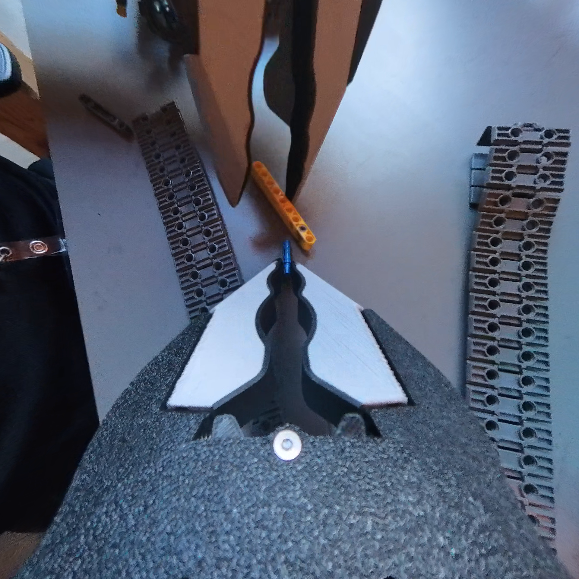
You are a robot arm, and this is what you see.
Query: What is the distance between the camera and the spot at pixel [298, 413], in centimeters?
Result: 13.7 centimeters.
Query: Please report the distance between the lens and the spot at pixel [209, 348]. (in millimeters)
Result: 80 millimeters.
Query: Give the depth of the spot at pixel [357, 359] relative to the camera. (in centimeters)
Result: 7.6 centimeters.
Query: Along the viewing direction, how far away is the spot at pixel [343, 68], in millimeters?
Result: 118 millimeters.
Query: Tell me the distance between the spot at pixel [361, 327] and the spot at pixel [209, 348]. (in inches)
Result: 2.1 inches.
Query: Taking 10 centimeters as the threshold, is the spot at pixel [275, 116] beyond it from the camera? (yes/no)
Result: Yes.
